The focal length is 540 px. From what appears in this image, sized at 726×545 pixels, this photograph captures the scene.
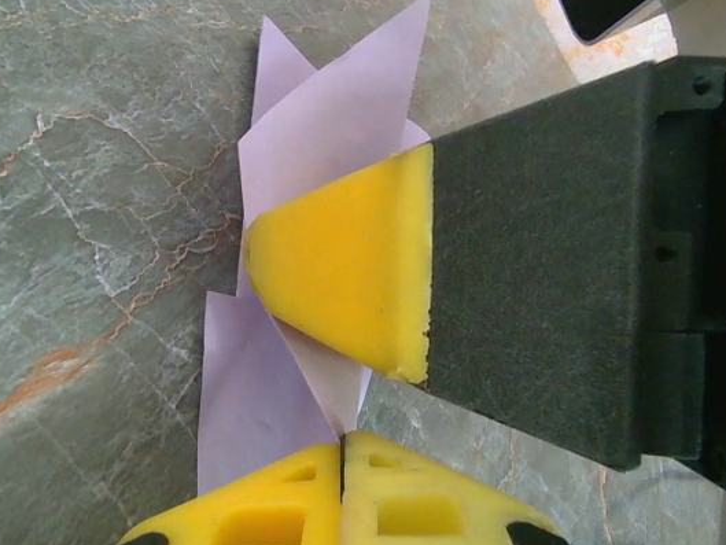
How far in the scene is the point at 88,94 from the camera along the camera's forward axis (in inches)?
4.55

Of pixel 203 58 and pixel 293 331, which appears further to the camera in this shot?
pixel 203 58

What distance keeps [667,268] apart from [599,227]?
0.011m

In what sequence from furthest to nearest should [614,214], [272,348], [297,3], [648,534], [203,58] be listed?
[648,534] → [297,3] → [203,58] → [272,348] → [614,214]

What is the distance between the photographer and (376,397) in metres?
0.143

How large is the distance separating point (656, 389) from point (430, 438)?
9.2 cm

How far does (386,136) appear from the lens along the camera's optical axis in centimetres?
15.1

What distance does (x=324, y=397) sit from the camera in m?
0.115

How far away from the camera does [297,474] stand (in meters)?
0.077

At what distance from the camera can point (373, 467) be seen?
79mm

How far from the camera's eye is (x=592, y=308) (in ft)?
0.226

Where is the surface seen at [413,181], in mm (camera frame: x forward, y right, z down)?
(75, 7, -13)

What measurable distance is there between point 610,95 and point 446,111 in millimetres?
199

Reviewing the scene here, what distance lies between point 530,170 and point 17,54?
0.343 ft

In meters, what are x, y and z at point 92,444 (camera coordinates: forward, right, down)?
(0.089, -0.045, 0.029)

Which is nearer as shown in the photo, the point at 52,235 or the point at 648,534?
the point at 52,235

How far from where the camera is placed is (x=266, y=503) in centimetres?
7.2

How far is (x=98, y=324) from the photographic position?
9.7 centimetres

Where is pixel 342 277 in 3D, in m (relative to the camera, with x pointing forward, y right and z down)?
(0.082, -0.003, 0.001)

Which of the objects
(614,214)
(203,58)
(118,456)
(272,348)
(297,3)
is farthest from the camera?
(297,3)

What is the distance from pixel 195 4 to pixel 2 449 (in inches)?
5.07

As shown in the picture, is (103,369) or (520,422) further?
(103,369)

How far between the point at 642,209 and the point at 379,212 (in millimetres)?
34
